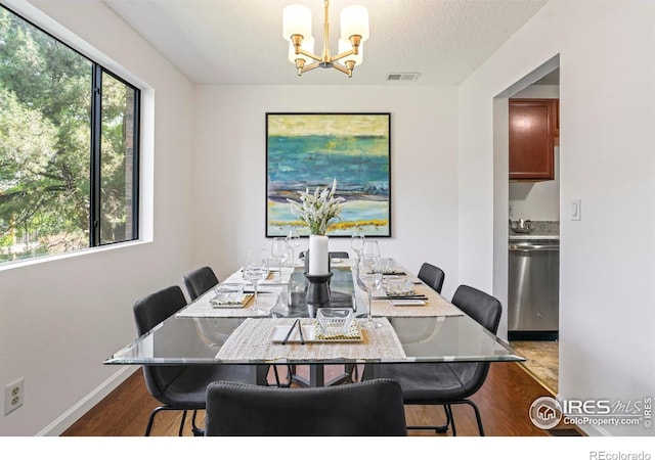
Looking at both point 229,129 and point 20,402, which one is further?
point 229,129

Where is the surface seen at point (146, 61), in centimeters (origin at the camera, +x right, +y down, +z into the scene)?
(-141, -131, 286)

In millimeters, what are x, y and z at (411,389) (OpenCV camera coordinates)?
(335, 635, 1453)

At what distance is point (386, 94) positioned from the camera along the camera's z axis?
3830 mm

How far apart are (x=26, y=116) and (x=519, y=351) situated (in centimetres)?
373

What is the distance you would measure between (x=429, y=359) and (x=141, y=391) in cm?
218

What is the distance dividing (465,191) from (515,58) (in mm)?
1318

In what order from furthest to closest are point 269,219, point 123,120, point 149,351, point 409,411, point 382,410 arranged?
point 269,219, point 123,120, point 409,411, point 149,351, point 382,410

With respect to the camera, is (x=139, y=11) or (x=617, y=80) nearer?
(x=617, y=80)

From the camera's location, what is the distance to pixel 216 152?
384 centimetres

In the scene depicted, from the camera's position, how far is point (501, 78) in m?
2.93

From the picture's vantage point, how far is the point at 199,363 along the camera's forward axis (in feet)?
3.43

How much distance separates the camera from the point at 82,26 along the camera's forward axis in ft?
6.98

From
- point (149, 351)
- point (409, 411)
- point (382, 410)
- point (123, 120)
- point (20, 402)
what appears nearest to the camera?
point (382, 410)

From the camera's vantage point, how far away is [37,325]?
1.81 meters

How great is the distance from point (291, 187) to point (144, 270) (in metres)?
1.61

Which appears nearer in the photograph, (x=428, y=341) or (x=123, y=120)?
(x=428, y=341)

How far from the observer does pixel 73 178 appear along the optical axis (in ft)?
7.22

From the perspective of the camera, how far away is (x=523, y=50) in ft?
8.56

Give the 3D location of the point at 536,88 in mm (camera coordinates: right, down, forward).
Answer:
(2003, -1356, 3506)

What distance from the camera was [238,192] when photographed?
384 cm

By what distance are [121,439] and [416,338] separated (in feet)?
2.89

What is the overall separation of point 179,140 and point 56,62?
1.42m
